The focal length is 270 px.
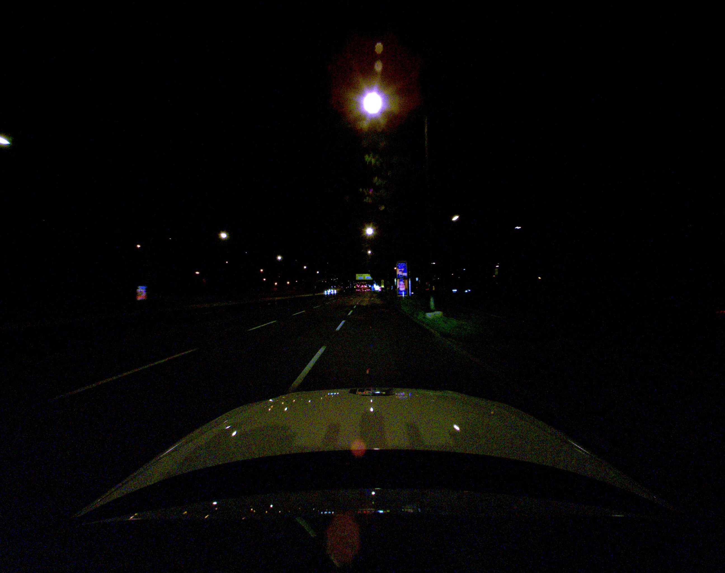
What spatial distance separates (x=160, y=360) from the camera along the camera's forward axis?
562 centimetres

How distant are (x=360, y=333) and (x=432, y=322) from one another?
9.87ft

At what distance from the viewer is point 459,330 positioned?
836 cm

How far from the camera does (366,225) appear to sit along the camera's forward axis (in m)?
17.7

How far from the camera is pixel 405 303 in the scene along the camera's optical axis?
20.3 meters

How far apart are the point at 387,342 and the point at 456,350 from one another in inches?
75.5

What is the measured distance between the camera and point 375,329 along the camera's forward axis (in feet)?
32.8

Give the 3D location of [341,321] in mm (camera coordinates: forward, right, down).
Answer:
(12162, -1182, 1630)

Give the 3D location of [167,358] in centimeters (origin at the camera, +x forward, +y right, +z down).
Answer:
(578, -427, 155)

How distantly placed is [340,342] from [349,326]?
334 centimetres

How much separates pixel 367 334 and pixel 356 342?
4.16 ft

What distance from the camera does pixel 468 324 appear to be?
879cm

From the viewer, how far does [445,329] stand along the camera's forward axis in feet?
29.2

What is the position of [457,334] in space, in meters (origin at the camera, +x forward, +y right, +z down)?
(8.20, 2.71, 1.49)

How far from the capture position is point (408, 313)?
49.5 ft

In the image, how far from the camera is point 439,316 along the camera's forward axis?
977cm
